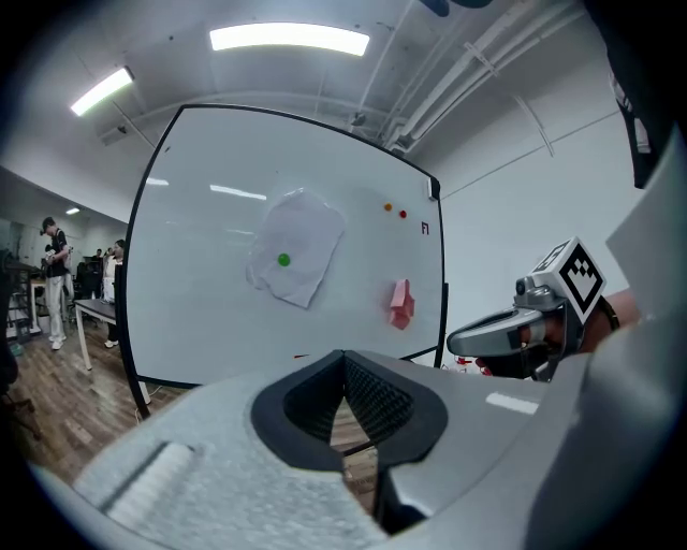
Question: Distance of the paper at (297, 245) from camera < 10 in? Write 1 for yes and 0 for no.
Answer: 0

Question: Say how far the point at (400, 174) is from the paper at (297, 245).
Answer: approximately 22.4 in

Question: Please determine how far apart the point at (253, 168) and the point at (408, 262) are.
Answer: approximately 25.0 in

